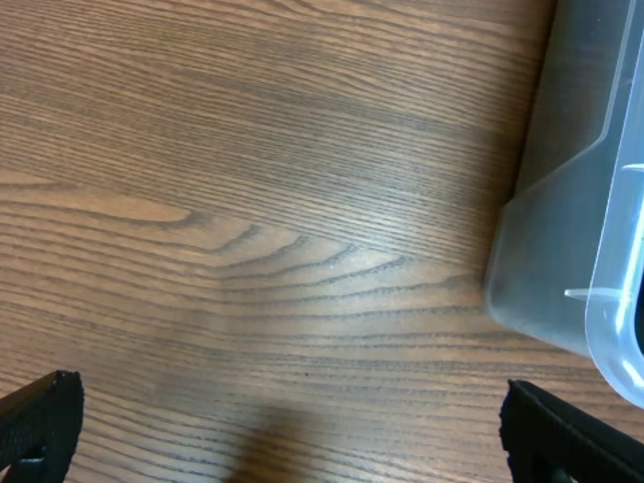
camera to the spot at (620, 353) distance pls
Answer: Looks like 15.7 centimeters.
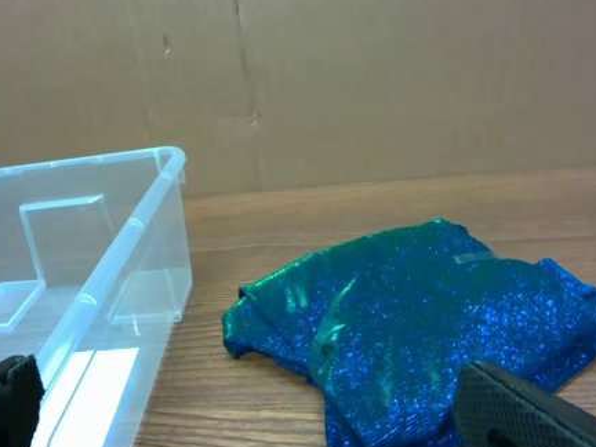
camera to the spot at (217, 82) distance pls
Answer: Looks like 58.3 centimeters.
